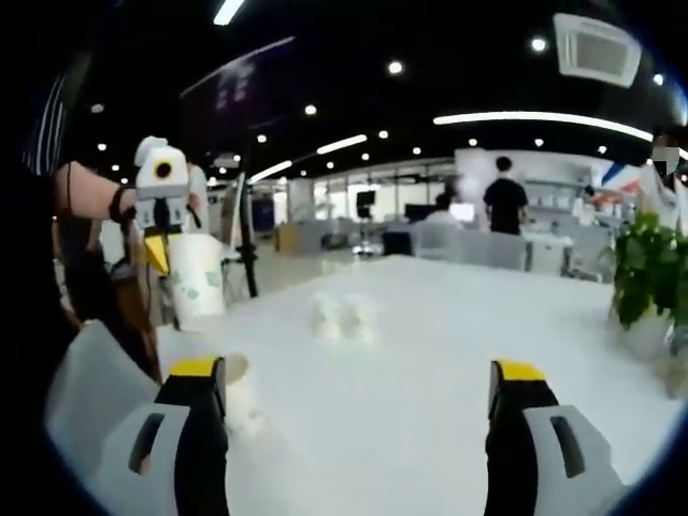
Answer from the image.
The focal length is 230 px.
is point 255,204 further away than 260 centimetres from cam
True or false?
true

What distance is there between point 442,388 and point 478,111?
Around 387.7 centimetres, point to point.

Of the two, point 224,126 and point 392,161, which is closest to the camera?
Point 224,126, it seems.

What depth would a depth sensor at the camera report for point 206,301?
The camera is 18.2 centimetres from point 206,301.

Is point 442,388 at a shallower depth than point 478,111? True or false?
true

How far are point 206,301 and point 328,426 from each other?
~21.1 centimetres

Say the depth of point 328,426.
That's 23.6 centimetres.

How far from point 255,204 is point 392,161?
They're about 374.8 centimetres apart.

